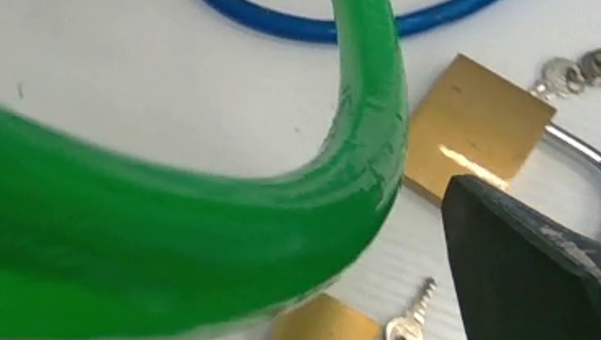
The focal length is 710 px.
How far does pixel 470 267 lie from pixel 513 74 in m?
0.225

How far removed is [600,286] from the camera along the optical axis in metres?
0.091

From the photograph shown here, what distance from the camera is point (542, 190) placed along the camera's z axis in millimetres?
318

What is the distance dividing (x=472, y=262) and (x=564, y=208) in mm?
198

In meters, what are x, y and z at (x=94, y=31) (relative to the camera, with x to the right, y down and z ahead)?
(-0.105, -0.070, 0.349)

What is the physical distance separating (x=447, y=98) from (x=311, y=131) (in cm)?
6.2

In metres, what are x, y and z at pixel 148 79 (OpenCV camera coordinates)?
(-0.075, -0.044, 0.339)

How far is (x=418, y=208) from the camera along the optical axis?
31.4cm

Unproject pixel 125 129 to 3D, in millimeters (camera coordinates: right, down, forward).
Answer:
(-83, -19, 328)

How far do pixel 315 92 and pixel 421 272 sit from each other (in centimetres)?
9.6

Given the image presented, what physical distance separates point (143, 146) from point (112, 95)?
0.032m

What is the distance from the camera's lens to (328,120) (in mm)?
331

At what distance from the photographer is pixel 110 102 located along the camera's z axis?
0.334 m

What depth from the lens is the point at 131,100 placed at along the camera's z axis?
335 millimetres

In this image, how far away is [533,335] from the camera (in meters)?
0.109

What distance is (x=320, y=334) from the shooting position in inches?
11.14

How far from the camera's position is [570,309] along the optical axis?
9.6 centimetres

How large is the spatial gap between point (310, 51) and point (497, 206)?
9.14 inches
